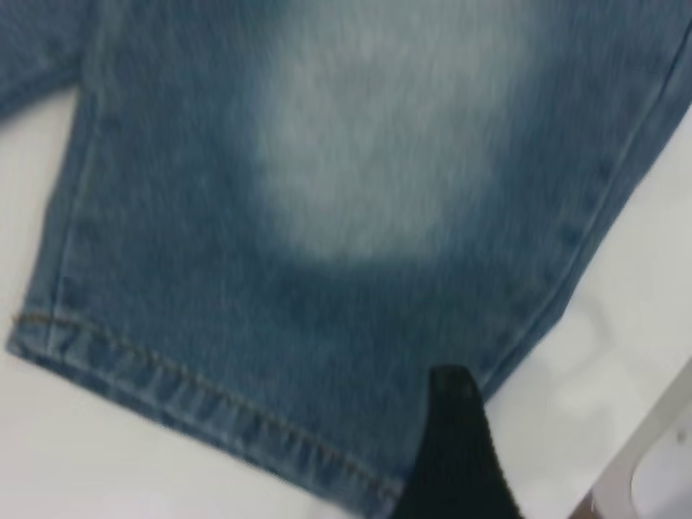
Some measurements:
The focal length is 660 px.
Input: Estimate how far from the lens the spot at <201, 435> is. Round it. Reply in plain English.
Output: In this image, the depth of the spot at <201, 435> is roughly 0.29 meters.
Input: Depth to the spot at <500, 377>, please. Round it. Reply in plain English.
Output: Relative to the camera, the spot at <500, 377> sits at a depth of 0.29 meters.
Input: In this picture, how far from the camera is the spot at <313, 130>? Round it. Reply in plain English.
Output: Looking through the camera, the spot at <313, 130> is about 0.28 meters away.
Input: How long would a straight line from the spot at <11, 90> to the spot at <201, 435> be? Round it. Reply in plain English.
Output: distance from the spot at <11, 90> to the spot at <201, 435> is roughly 0.17 meters
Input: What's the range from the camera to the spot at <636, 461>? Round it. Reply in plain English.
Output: Looking through the camera, the spot at <636, 461> is about 0.30 meters away.
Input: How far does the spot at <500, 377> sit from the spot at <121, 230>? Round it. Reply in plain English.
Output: The vector from the spot at <121, 230> to the spot at <500, 377> has a length of 0.17 meters.
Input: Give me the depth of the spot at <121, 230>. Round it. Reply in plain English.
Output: From the lens, the spot at <121, 230> is about 0.28 meters away.
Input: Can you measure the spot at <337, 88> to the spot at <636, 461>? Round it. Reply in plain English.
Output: The real-world distance between the spot at <337, 88> and the spot at <636, 461> is approximately 0.21 meters.
